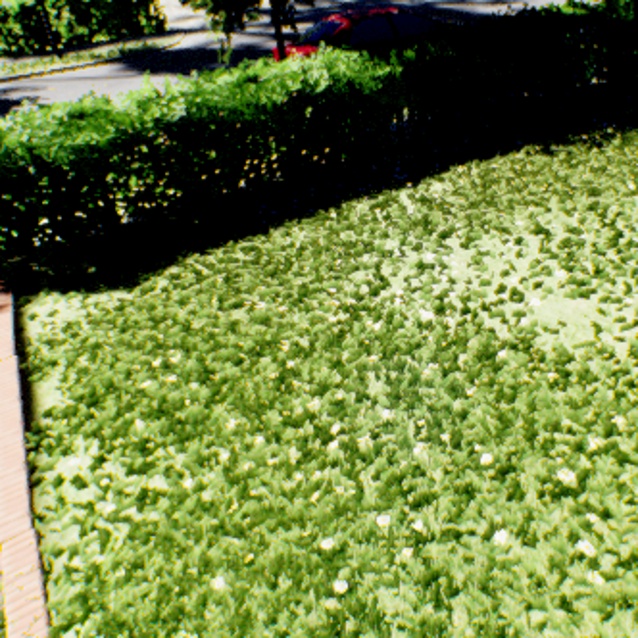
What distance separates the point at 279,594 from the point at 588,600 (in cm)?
150

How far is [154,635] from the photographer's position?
10.8ft

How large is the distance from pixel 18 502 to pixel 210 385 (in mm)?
1377

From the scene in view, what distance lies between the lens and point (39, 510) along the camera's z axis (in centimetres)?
442

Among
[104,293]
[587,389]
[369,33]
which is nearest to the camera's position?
[587,389]

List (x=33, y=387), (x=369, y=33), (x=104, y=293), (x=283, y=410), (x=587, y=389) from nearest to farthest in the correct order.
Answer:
(x=587, y=389) → (x=283, y=410) → (x=33, y=387) → (x=104, y=293) → (x=369, y=33)

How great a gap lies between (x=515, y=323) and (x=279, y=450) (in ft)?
6.97

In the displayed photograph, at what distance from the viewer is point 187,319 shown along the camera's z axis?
6180 mm

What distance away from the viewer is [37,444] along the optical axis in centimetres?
502

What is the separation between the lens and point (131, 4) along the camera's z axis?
21087 mm

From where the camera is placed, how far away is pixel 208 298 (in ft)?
21.2

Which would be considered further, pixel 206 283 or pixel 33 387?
pixel 206 283

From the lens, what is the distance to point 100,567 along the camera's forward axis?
3731 millimetres

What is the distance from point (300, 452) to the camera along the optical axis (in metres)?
4.23

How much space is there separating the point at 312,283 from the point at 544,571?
3774 mm

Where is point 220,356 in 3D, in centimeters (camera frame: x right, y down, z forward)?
(-77, 27, 526)

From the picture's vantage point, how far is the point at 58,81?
56.7ft

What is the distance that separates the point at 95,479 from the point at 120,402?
80 cm

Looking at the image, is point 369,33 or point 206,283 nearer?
point 206,283

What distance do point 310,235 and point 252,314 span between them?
184 cm

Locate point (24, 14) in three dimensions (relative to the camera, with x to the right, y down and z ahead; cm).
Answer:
(-929, -982, 2009)

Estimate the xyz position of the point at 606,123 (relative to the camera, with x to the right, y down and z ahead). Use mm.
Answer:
(4658, -3163, 9133)
